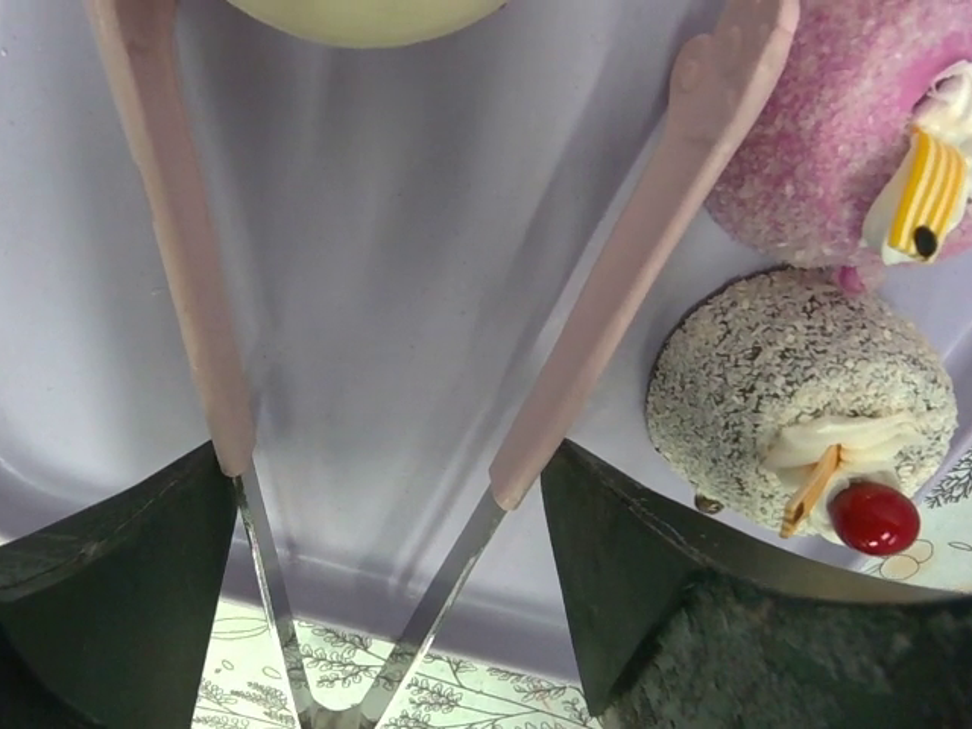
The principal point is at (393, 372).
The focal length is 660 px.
Please determine the vector pointing from the gripper's fingertips to the cream doughnut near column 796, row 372, with components in centimeters along the camera axes (x forward, y left, z up).
(-3.2, -7.3, 1.8)
